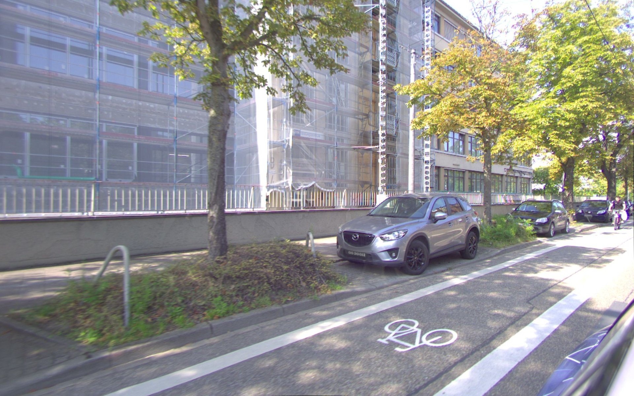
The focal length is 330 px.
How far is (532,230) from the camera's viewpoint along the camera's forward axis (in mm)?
11748

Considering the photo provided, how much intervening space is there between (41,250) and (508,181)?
53.2m

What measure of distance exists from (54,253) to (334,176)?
13180mm

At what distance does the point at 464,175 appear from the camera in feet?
126

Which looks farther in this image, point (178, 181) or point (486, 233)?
point (178, 181)

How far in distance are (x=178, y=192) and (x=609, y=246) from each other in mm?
17663

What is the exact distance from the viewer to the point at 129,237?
7.62 meters

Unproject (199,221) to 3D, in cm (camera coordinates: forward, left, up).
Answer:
(866, 300, -69)

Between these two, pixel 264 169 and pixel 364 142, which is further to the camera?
pixel 364 142

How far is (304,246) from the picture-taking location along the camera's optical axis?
361 inches

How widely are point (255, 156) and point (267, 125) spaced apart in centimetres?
211

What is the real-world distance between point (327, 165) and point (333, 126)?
213cm

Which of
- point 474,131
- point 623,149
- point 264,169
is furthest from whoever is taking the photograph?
point 623,149

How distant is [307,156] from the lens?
55.3 ft

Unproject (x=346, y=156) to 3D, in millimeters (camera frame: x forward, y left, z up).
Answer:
(20968, -2182, 2332)

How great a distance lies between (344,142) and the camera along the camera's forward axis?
18.6 m

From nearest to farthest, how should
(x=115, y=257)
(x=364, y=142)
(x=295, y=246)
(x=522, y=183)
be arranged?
(x=115, y=257) < (x=295, y=246) < (x=364, y=142) < (x=522, y=183)

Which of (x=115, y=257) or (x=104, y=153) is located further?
(x=104, y=153)

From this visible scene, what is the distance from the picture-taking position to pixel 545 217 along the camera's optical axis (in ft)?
43.9

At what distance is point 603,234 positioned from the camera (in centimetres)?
1334

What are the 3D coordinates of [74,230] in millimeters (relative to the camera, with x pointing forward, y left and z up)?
(6944, 5049, -740)

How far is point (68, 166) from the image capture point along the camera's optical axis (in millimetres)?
12915

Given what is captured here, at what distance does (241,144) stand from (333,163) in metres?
4.98
